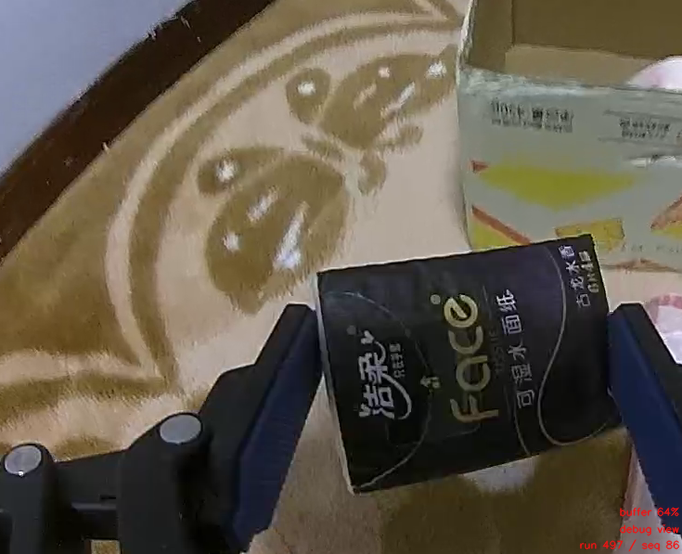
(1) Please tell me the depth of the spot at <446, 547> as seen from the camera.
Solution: Around 7.5 inches.
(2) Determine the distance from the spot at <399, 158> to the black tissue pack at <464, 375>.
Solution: Around 7.6 inches.
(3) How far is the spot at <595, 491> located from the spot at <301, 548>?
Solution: Around 4.4 inches.
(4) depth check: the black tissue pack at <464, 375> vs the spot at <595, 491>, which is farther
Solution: The spot at <595, 491>.
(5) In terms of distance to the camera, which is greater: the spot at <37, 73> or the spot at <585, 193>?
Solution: The spot at <37, 73>.
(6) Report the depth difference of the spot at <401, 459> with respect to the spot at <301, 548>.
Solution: Around -3.4 inches.
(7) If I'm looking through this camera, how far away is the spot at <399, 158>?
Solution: Around 11.4 inches.
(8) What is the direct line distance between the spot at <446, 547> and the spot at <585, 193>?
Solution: Around 5.5 inches.
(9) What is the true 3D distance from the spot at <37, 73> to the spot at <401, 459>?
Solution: Around 43.1 inches.
